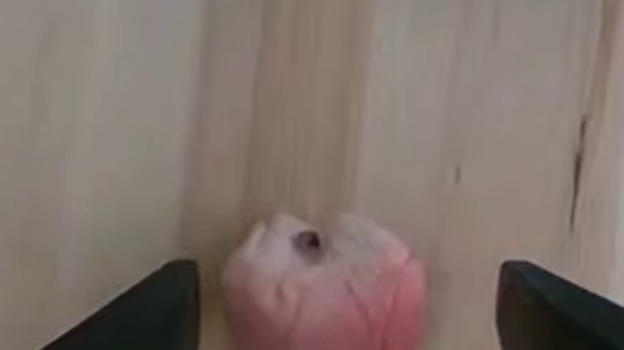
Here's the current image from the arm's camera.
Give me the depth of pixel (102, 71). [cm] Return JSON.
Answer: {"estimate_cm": 11.3}
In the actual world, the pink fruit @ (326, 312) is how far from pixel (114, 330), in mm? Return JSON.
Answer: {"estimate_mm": 26}
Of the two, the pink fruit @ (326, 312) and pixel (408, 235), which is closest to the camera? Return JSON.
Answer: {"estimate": "pink fruit @ (326, 312)"}
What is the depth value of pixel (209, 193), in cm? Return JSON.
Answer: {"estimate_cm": 11.4}
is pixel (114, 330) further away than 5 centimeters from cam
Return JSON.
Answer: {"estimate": true}
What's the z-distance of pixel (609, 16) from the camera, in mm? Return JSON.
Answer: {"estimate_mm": 123}
